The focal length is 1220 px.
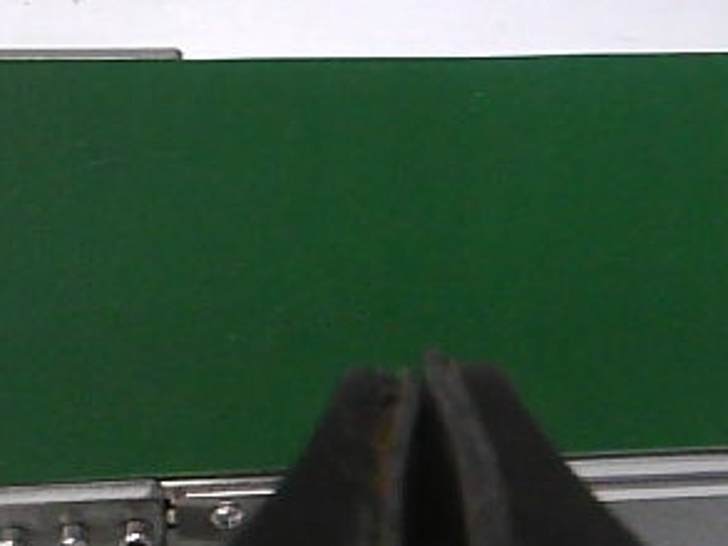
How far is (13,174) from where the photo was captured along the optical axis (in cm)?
35.7

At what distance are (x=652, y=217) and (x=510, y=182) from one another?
4.3 centimetres

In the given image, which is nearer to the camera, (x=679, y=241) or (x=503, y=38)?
(x=679, y=241)

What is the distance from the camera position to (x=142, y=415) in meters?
0.309

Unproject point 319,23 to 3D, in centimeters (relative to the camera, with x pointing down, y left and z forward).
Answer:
(-10.5, 1.9, 50.8)

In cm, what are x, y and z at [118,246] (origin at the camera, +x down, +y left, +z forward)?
(-0.7, 6.8, 34.2)

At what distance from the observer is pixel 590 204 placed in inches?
14.09

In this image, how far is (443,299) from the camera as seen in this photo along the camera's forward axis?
33.4cm

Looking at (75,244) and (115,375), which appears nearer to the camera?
(115,375)

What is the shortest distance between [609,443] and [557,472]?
222 mm

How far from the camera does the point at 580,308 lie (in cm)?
33.3

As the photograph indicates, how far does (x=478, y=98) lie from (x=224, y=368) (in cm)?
12.6

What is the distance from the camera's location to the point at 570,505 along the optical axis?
8.8 cm

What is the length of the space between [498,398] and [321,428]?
15 millimetres

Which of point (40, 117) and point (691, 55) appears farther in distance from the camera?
point (691, 55)

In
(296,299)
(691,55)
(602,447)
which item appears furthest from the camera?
(691,55)

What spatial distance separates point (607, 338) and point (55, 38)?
277mm

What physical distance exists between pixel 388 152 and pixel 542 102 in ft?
0.181

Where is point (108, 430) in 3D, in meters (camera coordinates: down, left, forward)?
(0.038, 0.062, 0.306)

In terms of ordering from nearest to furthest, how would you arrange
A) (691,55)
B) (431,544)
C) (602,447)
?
(431,544)
(602,447)
(691,55)

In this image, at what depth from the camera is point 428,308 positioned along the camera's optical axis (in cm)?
33.2

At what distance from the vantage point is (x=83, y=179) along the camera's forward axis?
356 mm

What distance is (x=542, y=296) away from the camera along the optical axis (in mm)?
336
